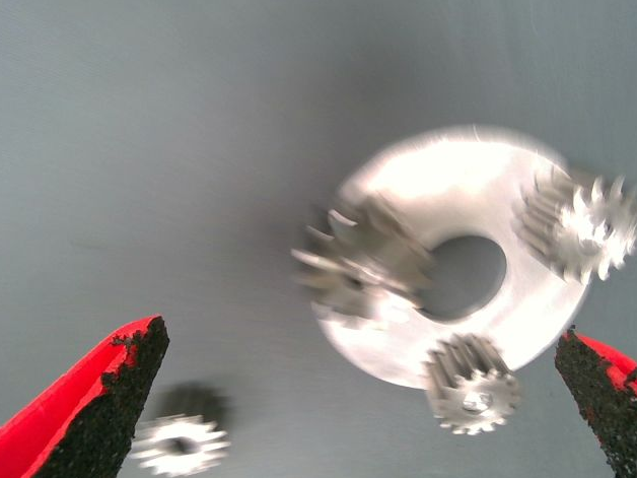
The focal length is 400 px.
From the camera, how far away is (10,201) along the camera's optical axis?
0.17 metres

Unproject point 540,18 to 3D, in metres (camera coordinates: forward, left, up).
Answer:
(0.155, -0.088, 0.087)

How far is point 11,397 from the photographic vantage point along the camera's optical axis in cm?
21.3

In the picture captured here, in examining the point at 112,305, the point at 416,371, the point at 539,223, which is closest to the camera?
the point at 539,223

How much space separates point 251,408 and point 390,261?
0.447 ft

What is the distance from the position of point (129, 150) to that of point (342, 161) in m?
0.09

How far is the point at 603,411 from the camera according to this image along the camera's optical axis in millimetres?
79

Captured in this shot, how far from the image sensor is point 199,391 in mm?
219

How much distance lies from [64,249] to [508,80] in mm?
209

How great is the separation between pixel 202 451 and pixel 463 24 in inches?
9.18

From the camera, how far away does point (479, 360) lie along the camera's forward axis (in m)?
0.18

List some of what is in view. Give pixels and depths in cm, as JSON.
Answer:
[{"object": "loose smaller gear", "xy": [180, 444], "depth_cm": 20.6}, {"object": "larger gear", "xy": [359, 265], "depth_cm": 15.0}, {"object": "plate", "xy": [440, 189], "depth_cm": 17.2}]

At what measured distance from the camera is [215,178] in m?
0.17

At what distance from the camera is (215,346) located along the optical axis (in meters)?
0.21

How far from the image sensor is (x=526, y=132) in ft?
0.56

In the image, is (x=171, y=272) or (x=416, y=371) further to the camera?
(x=416, y=371)

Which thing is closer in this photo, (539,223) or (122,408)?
(122,408)

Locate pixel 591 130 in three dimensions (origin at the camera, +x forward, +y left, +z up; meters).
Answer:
(0.173, -0.121, 0.048)
